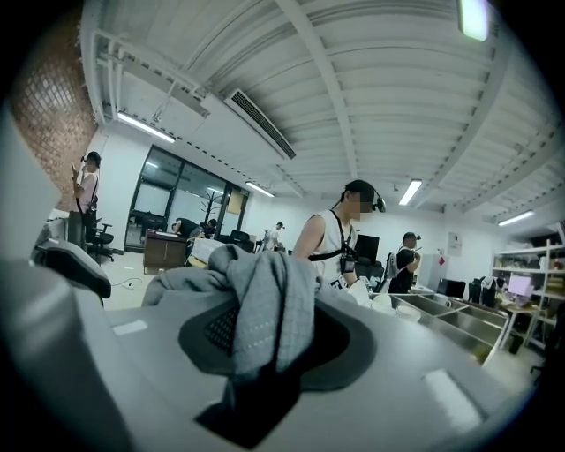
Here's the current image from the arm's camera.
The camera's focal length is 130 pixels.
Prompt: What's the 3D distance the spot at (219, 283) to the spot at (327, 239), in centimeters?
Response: 65cm

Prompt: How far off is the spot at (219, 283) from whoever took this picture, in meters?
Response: 0.09m

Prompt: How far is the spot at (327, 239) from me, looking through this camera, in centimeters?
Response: 67cm

